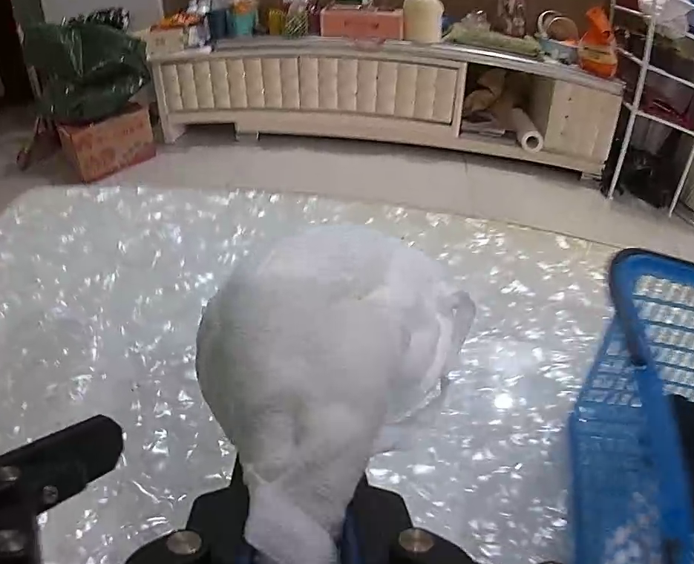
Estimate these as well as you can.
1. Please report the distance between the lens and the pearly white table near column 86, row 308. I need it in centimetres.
37.2 centimetres
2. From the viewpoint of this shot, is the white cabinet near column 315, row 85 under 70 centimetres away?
no
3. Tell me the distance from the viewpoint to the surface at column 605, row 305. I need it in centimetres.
39.4 centimetres
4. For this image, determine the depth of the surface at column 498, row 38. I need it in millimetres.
1296 millimetres
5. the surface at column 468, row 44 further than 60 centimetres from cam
yes
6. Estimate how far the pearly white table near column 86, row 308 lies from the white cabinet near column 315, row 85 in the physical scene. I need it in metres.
1.315 metres
